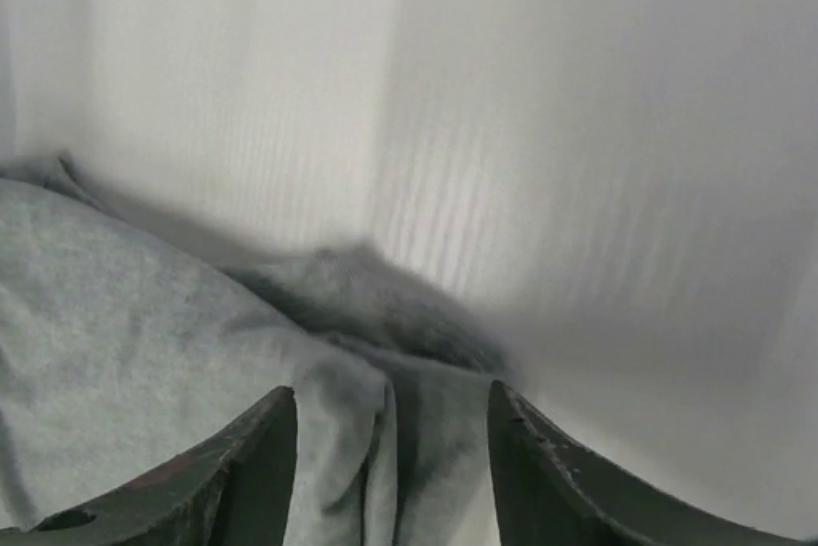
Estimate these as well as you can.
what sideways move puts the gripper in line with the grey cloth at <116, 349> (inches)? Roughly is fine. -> left: 4 in
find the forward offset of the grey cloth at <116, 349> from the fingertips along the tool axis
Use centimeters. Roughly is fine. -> 5 cm
